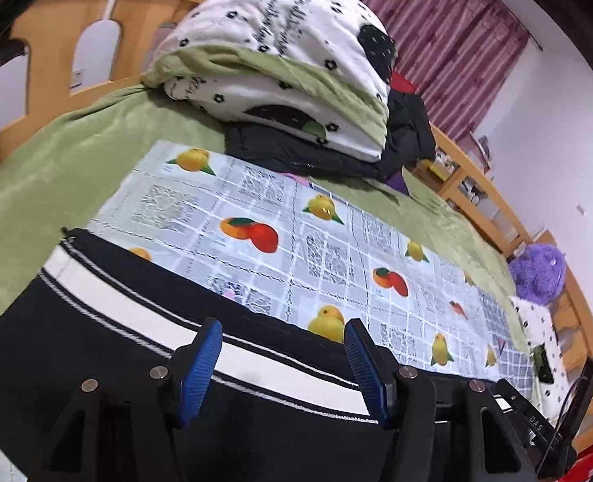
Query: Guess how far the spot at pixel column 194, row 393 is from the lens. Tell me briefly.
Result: The camera is 69 millimetres from the spot at pixel column 194, row 393.
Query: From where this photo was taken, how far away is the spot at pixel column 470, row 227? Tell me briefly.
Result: I'd say 1011 millimetres.
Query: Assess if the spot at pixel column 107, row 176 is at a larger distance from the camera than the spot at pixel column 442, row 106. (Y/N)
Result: N.
